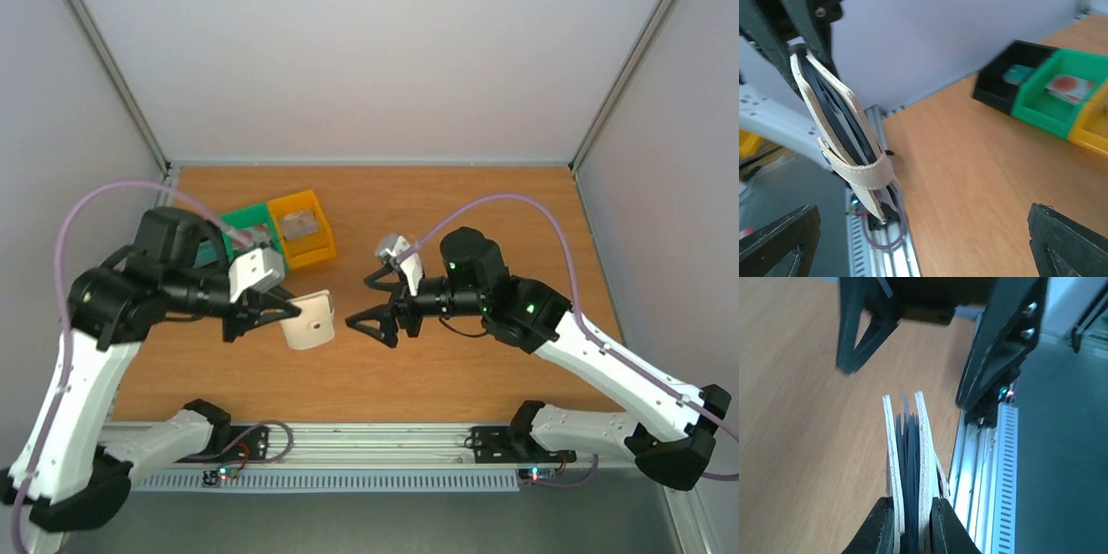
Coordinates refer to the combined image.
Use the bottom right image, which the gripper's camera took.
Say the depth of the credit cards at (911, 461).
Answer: The distance between the lens and the credit cards at (911, 461) is 9.3 cm.
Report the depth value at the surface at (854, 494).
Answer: The depth of the surface at (854, 494) is 44.3 cm.
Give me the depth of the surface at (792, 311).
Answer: In this image, the depth of the surface at (792, 311) is roughly 66.5 cm.
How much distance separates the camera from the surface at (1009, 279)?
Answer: In camera coordinates, the surface at (1009, 279) has a depth of 13.2 cm.
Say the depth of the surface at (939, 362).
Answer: The depth at the surface at (939, 362) is 65.9 cm.
